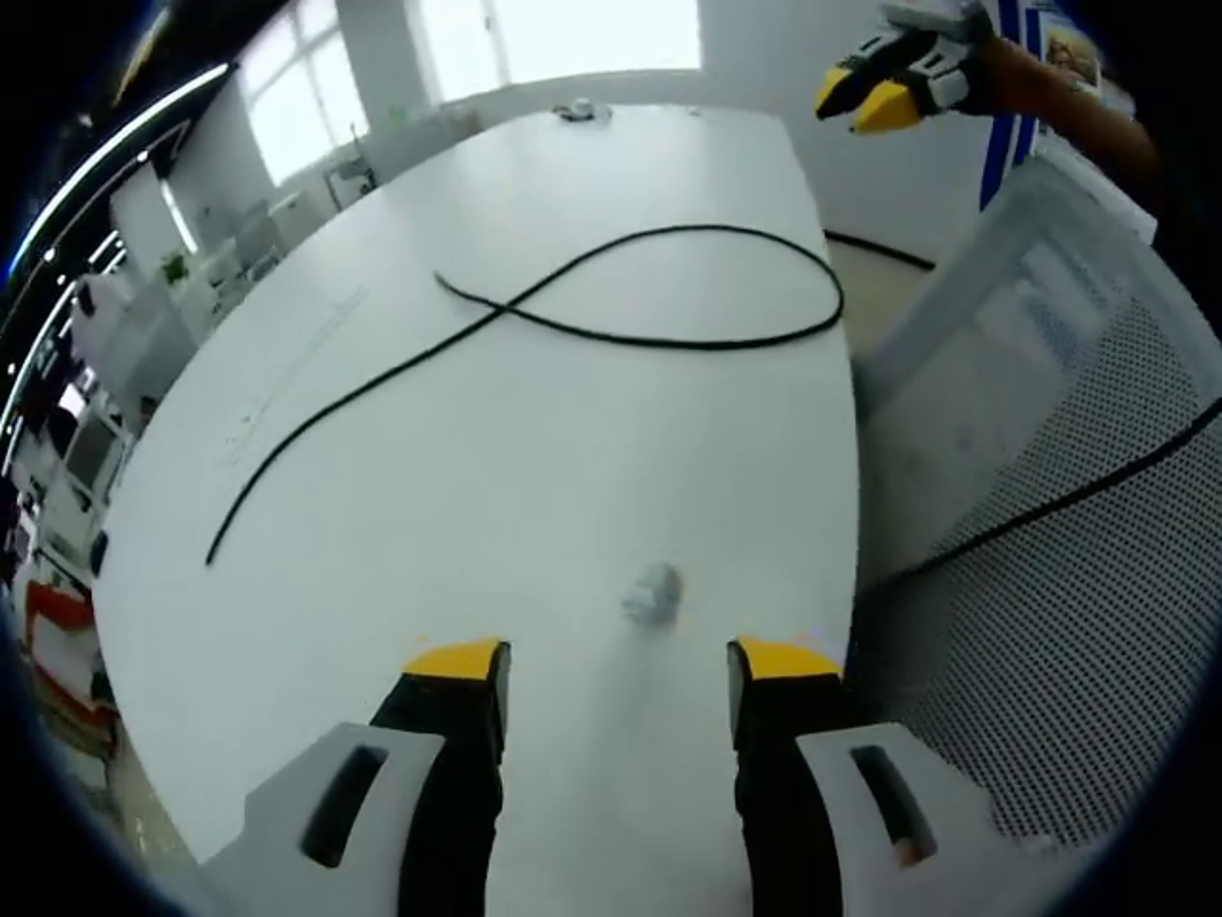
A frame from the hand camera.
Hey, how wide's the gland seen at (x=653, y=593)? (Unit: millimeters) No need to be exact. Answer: 34 mm or so.
